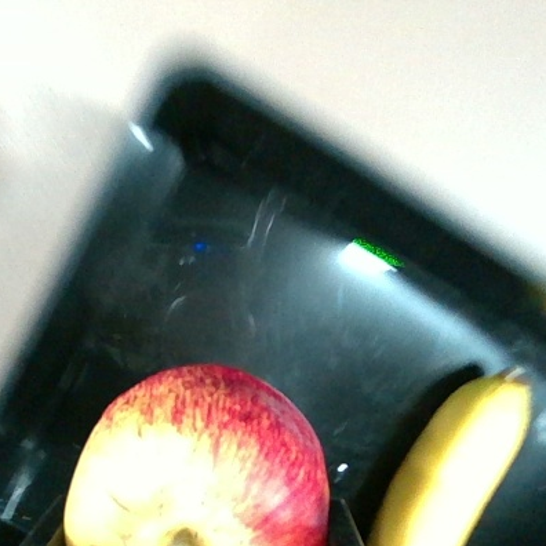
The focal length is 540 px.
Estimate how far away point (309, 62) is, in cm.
24.7
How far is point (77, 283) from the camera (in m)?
0.18
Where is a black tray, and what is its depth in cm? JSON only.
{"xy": [239, 244], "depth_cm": 26.0}
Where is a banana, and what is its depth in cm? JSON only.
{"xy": [447, 479], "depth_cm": 24.9}
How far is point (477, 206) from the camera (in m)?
0.26
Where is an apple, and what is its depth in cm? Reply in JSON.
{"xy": [199, 495], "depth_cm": 12.0}
